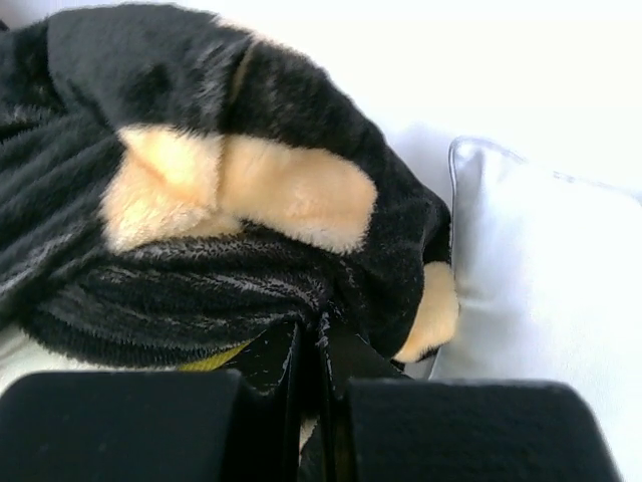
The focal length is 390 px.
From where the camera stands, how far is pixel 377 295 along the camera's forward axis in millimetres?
124

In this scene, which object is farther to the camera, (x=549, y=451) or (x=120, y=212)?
(x=120, y=212)

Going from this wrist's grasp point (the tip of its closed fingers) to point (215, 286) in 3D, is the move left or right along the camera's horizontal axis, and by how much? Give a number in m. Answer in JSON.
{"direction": "left", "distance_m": 0.024}

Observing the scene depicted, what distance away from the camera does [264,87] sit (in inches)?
3.81

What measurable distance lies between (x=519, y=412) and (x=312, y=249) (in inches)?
3.33

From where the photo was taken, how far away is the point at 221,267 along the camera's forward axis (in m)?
0.105

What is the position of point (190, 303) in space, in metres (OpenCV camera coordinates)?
(-0.035, 0.016, 0.104)

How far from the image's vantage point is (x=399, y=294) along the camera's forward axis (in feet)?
0.410

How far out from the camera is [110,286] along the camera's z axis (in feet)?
0.329

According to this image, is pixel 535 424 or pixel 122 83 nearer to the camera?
pixel 535 424

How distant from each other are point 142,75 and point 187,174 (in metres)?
0.027

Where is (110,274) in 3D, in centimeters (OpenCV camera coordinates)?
(-5.4, 0.8, 10.0)

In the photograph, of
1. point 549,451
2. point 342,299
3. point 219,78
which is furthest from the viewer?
point 342,299

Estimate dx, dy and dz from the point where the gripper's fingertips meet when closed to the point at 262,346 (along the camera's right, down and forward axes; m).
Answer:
(-0.010, 0.004, -0.056)

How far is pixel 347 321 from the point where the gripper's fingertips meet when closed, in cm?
3.1

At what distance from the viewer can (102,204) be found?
98 millimetres

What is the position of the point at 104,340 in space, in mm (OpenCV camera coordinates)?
(-57, 25, 102)

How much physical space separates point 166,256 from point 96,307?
2.2 centimetres

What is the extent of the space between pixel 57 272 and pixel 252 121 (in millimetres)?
62

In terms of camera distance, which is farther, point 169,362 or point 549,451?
point 169,362

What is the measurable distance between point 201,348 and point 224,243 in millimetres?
29

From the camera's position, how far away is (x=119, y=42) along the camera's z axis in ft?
0.334

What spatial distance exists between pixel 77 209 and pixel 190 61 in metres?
0.046

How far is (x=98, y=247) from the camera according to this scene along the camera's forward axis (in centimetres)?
9.8

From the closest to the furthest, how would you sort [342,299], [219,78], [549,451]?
1. [549,451]
2. [219,78]
3. [342,299]

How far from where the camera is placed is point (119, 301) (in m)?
0.101
